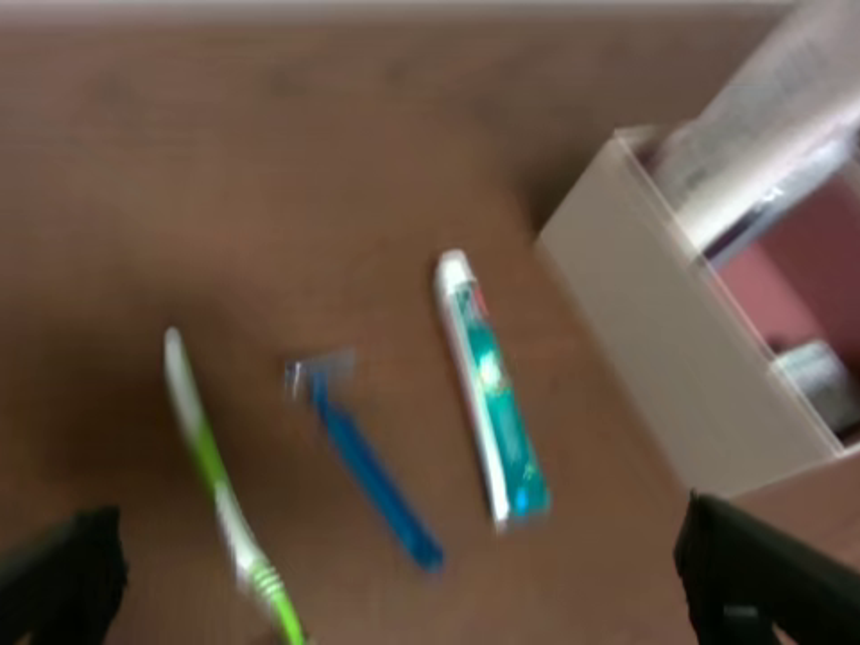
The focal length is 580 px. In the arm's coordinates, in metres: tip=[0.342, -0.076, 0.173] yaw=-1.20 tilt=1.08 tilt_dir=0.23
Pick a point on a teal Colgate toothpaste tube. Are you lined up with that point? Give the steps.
Teal Colgate toothpaste tube: pixel (515, 477)
Spot straight below the gripper: (278, 643)
Offset right in the image ≈ 0.108 m
Offset up in the image ≈ 0.075 m
Image right, in the arm's axes = (cos(yaw), sin(yaw)) = (cos(-1.20), sin(-1.20)) = (0.362, -0.932)
Image up, in the arm's axes = (-sin(yaw), cos(yaw)) = (0.932, 0.362)
Move = offset right · image right + offset up · image up = 0.108 · (0.362, -0.932) + 0.075 · (0.932, 0.362) = (0.109, -0.074) m
Target = tip + move = (0.342, -0.076) + (0.109, -0.074) = (0.451, -0.150) m
Length of the move = √(0.109² + (-0.074)²) = 0.132 m
Lined up (within 0.02 m)? 0.132 ≥ 0.02, so no
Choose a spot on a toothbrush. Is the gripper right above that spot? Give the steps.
Toothbrush: pixel (255, 572)
Spot straight below the gripper: (278, 643)
Offset right in the image ≈ -0.014 m
Offset up in the image ≈ 0.025 m
Image right, in the arm's axes = (cos(yaw), sin(yaw)) = (cos(-1.20), sin(-1.20)) = (0.362, -0.932)
Image up, in the arm's axes = (-sin(yaw), cos(yaw)) = (0.932, 0.362)
Move = offset right · image right + offset up · image up = -0.014 · (0.362, -0.932) + 0.025 · (0.932, 0.362) = (0.018, 0.022) m
Target = tip + move = (0.342, -0.076) + (0.018, 0.022) = (0.360, -0.054) m
Length of the move = √(0.018² + 0.022²) = 0.028 m
Lined up (within 0.02 m)? 0.028 ≥ 0.02, so no
